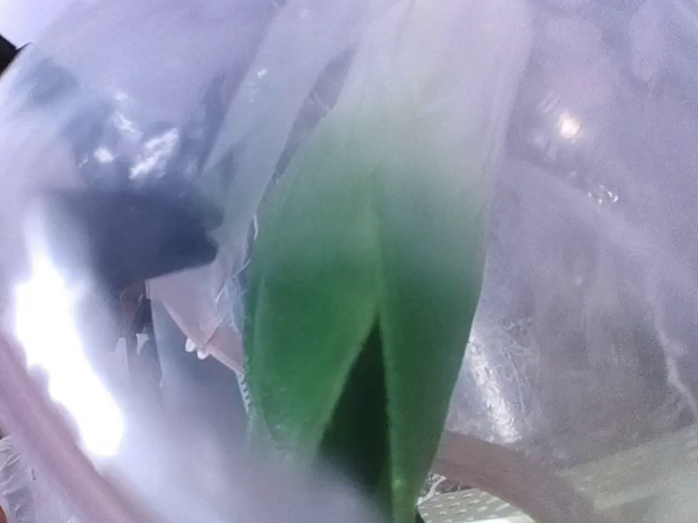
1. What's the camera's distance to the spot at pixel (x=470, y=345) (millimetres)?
252 mm
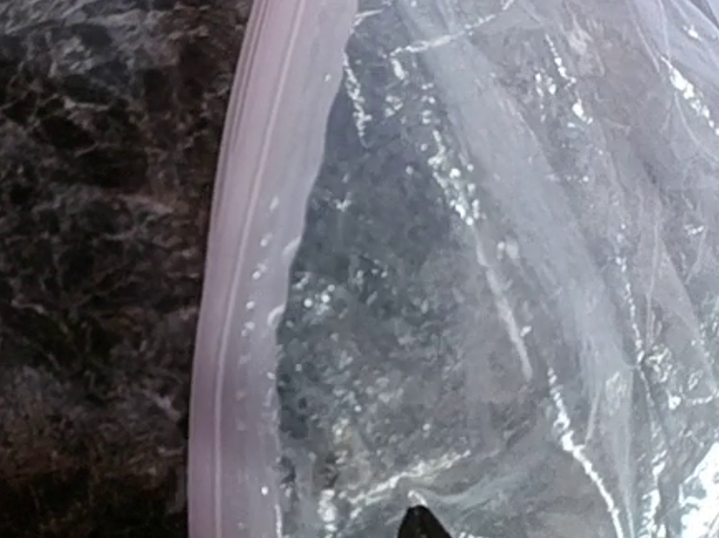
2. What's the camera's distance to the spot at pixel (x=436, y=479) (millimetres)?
132 mm
